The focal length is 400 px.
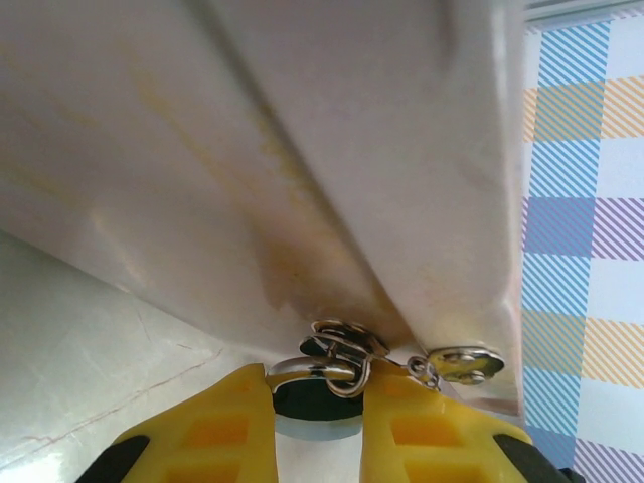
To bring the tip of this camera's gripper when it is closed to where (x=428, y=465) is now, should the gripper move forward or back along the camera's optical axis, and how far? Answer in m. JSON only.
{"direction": "back", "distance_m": 0.035}

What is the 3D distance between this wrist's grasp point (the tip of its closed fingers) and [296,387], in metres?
0.014

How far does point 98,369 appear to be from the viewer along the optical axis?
0.110 m

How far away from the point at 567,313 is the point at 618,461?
0.207 m

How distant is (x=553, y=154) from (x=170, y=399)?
0.662 m

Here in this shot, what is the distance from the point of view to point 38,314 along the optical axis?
0.316ft

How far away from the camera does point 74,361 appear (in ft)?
0.343

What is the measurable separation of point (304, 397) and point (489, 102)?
0.214 feet

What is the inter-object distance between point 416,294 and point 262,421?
34 millimetres

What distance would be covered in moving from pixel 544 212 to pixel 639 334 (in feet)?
0.683

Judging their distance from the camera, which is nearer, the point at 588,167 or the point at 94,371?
the point at 94,371

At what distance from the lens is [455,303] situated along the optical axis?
0.069 meters

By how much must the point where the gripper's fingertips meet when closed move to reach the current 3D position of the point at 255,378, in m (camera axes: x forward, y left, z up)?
(-0.010, 0.014, 0.006)

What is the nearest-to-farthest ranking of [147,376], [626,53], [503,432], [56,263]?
[503,432], [56,263], [147,376], [626,53]

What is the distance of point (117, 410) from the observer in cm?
11.6

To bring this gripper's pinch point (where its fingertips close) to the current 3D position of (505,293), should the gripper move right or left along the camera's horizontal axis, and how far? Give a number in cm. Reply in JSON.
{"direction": "right", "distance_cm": 3.0}

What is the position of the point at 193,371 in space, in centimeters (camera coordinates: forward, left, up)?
(14.1, 4.4, -4.6)

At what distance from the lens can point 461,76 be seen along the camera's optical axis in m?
0.039

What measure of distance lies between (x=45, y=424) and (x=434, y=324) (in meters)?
0.099

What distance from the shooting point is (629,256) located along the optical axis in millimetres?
553

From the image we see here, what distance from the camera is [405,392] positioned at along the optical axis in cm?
7.7

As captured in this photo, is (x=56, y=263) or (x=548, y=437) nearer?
(x=56, y=263)

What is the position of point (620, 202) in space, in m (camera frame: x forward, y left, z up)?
(0.562, -0.437, 0.058)

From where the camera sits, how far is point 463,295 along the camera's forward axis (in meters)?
0.066

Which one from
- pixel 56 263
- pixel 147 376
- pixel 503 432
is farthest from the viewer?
pixel 147 376

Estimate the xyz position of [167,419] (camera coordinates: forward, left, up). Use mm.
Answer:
(67, 25, -30)

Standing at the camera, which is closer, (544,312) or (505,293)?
(505,293)
